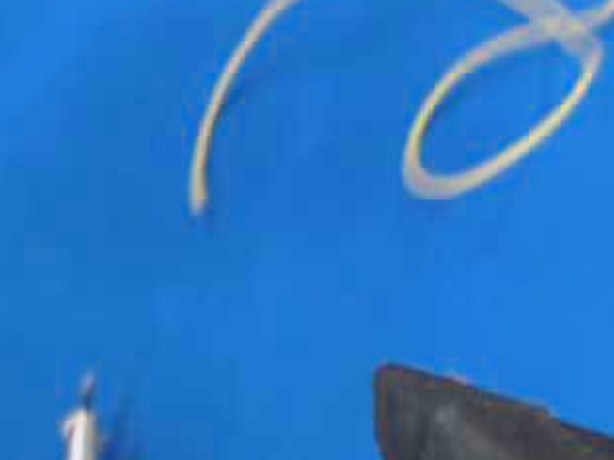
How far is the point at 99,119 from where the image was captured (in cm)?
45.8

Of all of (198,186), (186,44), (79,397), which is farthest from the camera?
(186,44)

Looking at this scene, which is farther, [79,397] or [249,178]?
[249,178]

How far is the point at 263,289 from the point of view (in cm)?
40.3

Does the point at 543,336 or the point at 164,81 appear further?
the point at 164,81

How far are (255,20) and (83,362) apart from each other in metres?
0.18

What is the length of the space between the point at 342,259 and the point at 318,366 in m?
0.04

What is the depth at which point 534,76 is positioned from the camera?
1.605 feet

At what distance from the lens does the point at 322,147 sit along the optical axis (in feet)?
1.49

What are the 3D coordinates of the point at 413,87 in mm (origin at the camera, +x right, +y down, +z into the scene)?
(38, -51, 481)

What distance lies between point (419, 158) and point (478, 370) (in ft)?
0.31

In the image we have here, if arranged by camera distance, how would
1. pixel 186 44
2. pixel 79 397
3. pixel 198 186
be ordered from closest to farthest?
pixel 79 397
pixel 198 186
pixel 186 44

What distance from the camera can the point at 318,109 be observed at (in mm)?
468

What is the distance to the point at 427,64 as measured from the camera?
0.49 meters

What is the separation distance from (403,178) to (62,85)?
131mm

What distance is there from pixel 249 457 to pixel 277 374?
31 millimetres

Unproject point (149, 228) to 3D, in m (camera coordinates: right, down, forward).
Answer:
(-0.052, -0.001, 0.419)

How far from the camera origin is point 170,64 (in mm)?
483

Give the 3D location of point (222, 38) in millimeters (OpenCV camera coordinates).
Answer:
(-33, -73, 497)

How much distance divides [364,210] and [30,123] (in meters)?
0.12

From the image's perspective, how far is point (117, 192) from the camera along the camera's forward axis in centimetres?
43.1

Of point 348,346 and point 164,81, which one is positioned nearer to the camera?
point 348,346

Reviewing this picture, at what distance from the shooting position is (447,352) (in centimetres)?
38.8
